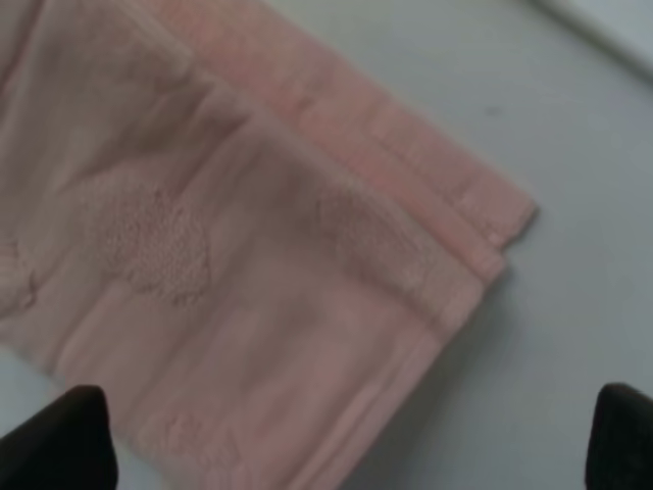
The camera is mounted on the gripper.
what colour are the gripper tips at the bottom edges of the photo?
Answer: black
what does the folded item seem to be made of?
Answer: soft fabric
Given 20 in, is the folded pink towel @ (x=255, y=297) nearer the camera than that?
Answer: Yes
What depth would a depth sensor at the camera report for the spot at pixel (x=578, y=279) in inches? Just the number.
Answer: 7.7
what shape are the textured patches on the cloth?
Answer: roundish
